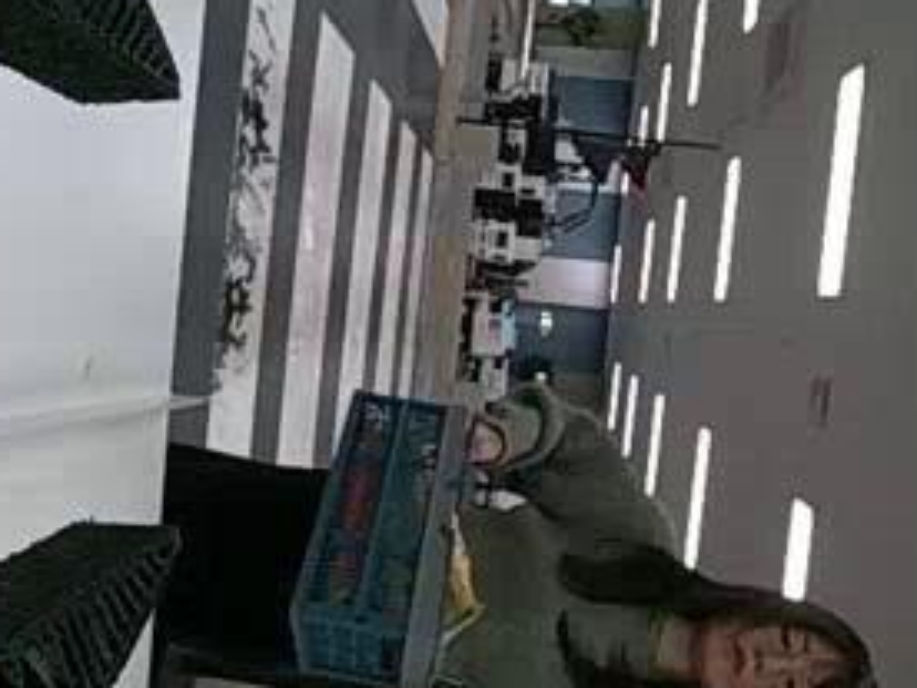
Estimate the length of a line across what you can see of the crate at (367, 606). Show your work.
True span ≈ 15.4 cm
Edge pixels: (317, 530), (451, 553)
Span in the image = sqrt((451 - 317)^2 + (553 - 530)^2) = 136 px
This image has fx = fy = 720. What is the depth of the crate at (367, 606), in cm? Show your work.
Distance = focal length * true span / span in the image = 720 * 15.4 / 136 = 81.5 cm
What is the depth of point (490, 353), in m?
9.719
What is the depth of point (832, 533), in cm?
365.2
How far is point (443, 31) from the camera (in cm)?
628.0
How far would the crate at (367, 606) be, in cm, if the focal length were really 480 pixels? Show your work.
Distance = focal length * true span / span in the image = 480 * 15.4 / 136 = 54.4 cm
